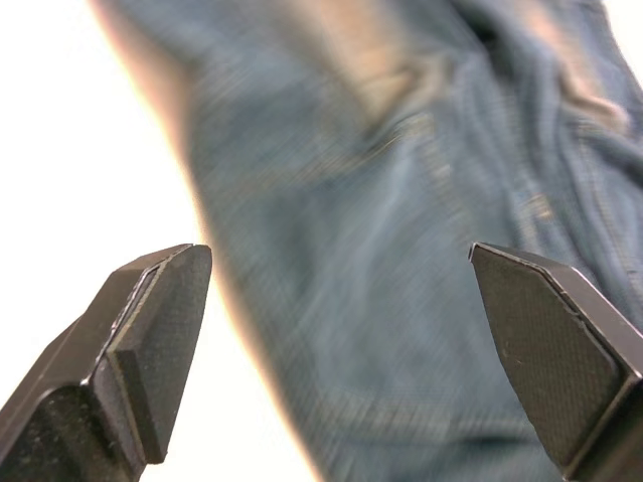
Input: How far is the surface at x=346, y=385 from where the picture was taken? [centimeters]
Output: 19.9 cm
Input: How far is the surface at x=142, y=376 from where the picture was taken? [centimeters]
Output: 6.4 cm
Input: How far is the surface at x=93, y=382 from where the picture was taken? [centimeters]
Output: 5.6 cm
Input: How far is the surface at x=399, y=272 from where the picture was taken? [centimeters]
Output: 23.3 cm
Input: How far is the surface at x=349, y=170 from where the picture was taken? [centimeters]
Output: 24.7 cm
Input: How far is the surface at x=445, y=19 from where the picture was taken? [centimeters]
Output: 34.3 cm
